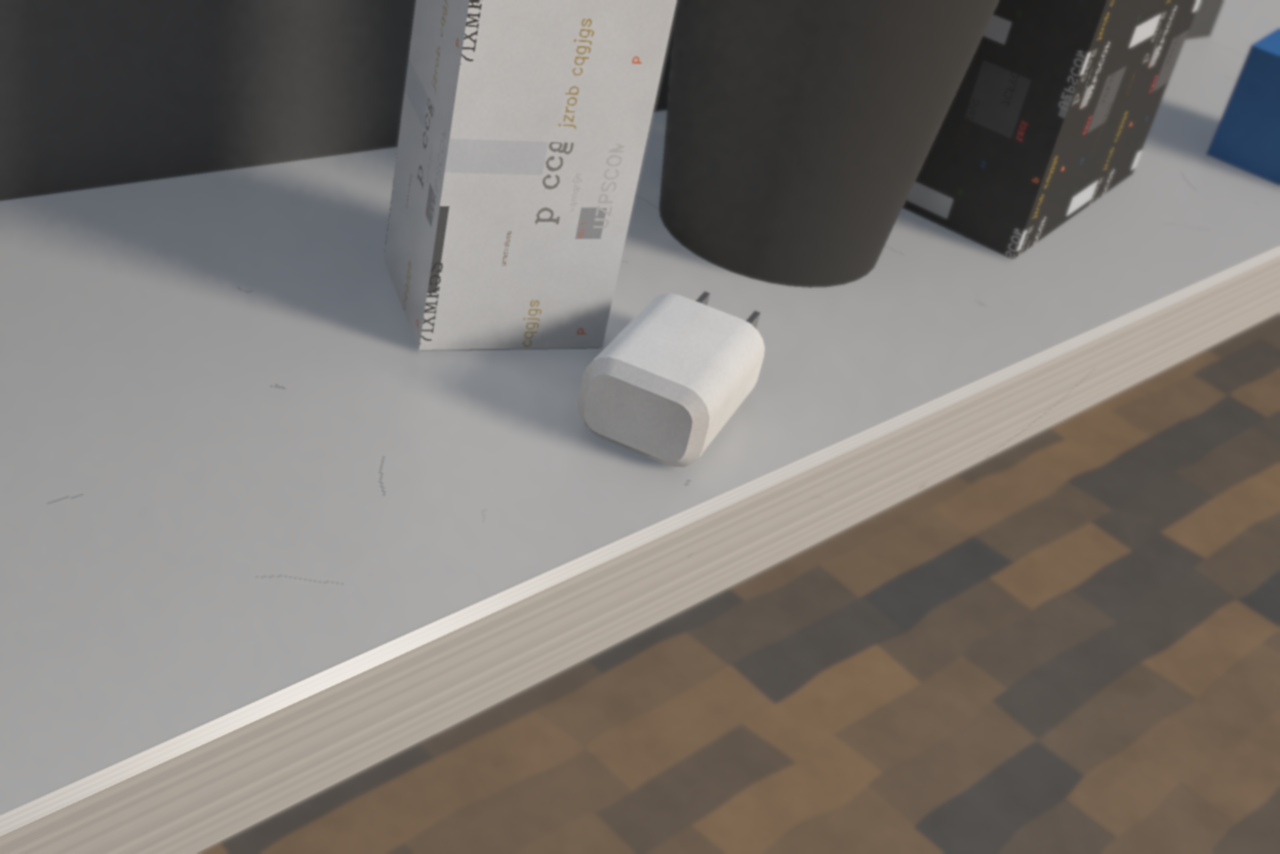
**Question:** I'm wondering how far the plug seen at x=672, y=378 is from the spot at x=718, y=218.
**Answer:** around 9.0cm

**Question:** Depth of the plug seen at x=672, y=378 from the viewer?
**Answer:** around 35.1cm

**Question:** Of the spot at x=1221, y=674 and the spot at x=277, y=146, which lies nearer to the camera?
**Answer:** the spot at x=277, y=146

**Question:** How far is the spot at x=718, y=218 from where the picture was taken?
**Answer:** around 43.0cm

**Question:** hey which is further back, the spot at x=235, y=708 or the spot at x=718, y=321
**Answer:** the spot at x=718, y=321

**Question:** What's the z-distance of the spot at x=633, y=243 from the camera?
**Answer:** around 43.9cm

